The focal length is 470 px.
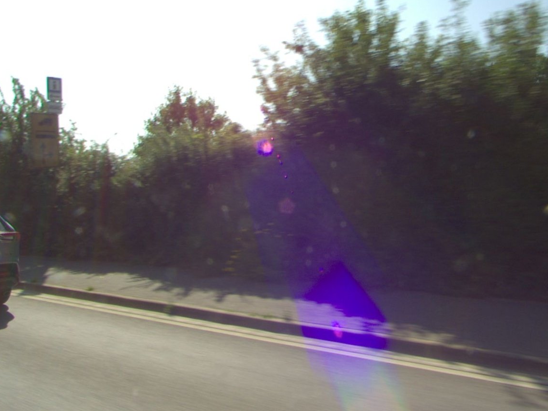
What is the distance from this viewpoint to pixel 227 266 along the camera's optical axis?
9.66 metres

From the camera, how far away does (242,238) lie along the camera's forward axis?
9875mm

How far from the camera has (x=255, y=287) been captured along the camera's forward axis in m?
8.34

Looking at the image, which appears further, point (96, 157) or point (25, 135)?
point (25, 135)

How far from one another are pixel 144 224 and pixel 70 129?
615cm

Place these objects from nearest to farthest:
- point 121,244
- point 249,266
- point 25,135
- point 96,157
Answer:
point 249,266 → point 121,244 → point 96,157 → point 25,135

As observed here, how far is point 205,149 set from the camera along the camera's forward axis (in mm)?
10723

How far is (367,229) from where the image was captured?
8.16 m

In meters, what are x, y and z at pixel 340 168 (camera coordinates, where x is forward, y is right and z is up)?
(8.64, 1.23, 0.66)

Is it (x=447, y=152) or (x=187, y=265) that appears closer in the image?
(x=447, y=152)

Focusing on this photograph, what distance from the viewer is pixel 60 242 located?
1327cm

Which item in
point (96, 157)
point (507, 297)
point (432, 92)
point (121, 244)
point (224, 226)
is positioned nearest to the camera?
point (507, 297)

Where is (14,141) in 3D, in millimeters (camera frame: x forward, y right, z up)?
(14735, -7912, 1892)

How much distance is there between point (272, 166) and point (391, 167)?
98.0 inches

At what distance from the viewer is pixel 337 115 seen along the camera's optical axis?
875 cm

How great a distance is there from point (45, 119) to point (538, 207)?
1263cm

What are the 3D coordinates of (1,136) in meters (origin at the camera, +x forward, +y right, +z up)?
(15.14, -8.52, 2.07)

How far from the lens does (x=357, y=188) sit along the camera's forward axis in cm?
847

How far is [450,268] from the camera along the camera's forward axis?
7.37m

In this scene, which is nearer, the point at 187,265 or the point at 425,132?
the point at 425,132

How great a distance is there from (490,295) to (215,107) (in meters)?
18.5

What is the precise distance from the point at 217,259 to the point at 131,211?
3.04 meters

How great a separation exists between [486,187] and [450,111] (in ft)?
4.27
